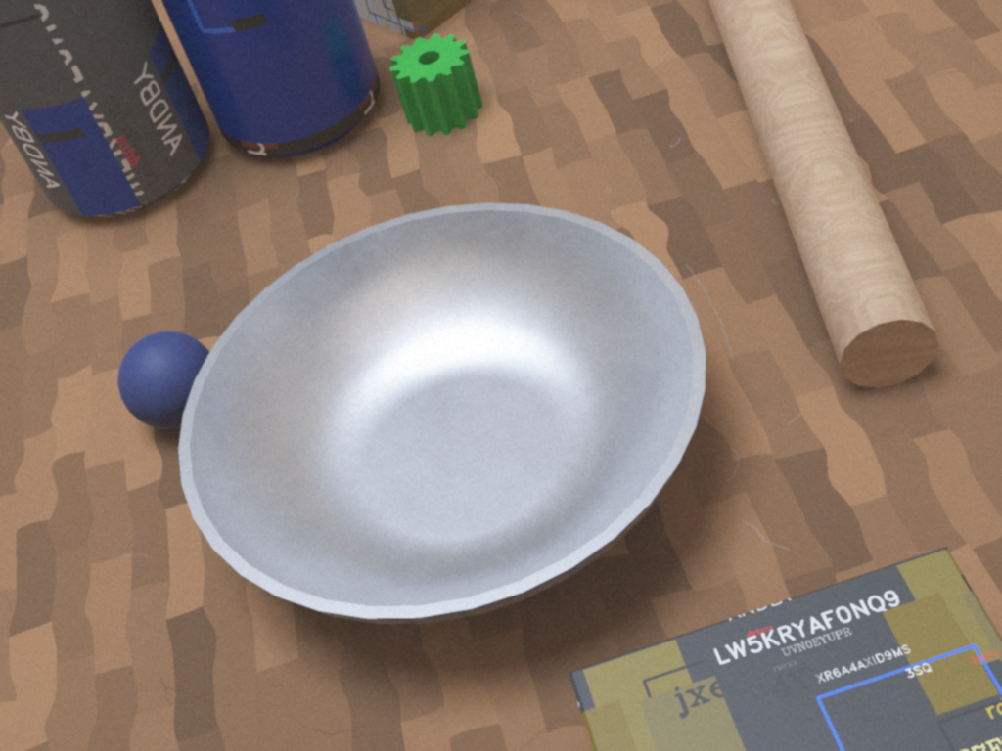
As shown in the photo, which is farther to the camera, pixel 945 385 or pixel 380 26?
pixel 380 26

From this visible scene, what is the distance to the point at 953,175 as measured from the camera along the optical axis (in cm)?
38.8

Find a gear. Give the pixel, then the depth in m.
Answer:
[436, 84], 0.437 m

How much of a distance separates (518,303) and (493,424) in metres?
0.039

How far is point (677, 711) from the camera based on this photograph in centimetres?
26.0

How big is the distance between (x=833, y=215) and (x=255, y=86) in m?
0.195

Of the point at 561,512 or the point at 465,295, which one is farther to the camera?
the point at 465,295

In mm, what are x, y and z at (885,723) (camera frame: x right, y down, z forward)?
(73, 66, 250)

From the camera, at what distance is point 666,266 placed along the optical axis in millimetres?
387

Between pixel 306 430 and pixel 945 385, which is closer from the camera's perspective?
pixel 945 385

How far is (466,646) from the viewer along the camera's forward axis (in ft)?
1.036

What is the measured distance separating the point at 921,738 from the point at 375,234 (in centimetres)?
20.2

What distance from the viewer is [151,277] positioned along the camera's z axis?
1.420 ft

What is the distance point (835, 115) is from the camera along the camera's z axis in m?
0.383

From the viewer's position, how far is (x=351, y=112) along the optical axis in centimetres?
45.2

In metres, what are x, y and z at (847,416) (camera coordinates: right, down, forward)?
(0.089, 0.010, 0.338)

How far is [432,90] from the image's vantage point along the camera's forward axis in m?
0.437

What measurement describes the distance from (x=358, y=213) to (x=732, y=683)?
0.741 feet
